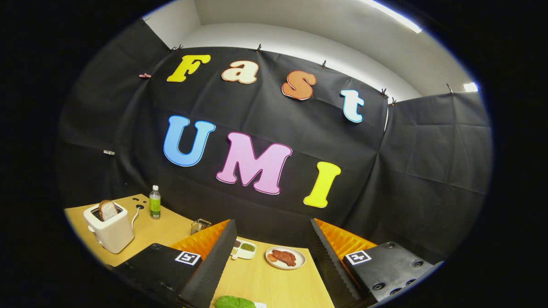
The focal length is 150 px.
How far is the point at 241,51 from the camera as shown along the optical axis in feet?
2.655

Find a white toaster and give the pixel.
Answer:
[110,228]

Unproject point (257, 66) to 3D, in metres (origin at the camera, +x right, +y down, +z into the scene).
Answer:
(-0.104, -0.640, 0.809)

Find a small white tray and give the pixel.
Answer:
[261, 307]

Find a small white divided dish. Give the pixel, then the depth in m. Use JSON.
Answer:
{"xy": [244, 250], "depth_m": 0.537}

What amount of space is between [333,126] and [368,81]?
659 millimetres

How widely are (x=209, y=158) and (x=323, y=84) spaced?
84.4 centimetres

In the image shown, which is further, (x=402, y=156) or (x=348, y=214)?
(x=348, y=214)

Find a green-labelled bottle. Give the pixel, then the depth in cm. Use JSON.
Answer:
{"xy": [154, 202], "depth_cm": 53.2}

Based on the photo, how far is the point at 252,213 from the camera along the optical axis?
741 mm

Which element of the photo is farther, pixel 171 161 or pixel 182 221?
pixel 171 161

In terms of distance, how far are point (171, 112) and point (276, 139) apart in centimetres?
68.6

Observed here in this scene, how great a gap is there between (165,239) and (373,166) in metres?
1.236

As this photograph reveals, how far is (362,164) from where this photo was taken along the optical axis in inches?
32.34

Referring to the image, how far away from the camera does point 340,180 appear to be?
31.46 inches

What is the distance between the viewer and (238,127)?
2.524 feet

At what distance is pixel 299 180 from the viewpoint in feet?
2.543

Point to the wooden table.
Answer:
[262,283]

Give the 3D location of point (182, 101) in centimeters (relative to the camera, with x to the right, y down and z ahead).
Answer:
(-56.0, -37.5, 75.6)

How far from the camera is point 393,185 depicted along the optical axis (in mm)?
678

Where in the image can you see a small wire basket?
(200, 225)

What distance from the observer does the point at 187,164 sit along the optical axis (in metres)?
0.735
